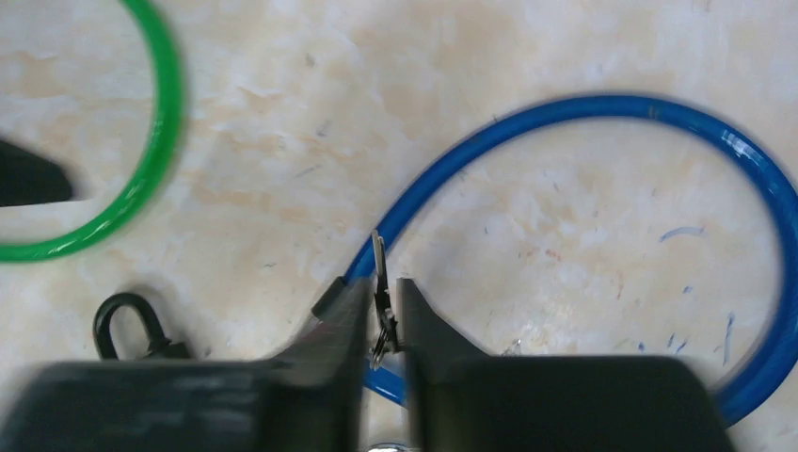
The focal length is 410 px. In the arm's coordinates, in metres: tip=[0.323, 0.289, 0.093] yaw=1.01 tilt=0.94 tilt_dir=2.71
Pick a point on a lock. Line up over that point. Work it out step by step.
Lock: pixel (165, 348)
Going straight down, the gripper lands at: (411, 275)
Error right in the picture ≈ -0.136 m
Error up in the picture ≈ -0.043 m
Picture right, in the arm's axes = (cos(yaw), sin(yaw)) = (cos(1.01), sin(1.01)) = (0.532, 0.847)
Picture up, in the arm's axes = (-sin(yaw), cos(yaw)) = (-0.847, 0.532)
Move = error right × picture right + error up × picture up = -0.136 × (0.532, 0.847) + (-0.043) × (-0.847, 0.532) = (-0.036, -0.138) m
Goal = tip + move = (0.323, 0.289) + (-0.036, -0.138) = (0.287, 0.151) m
Distance to move = √((-0.036)² + (-0.138)²) = 0.143 m
Lined up before the move (within 0.02 m)? 0.143 ≥ 0.02, so no
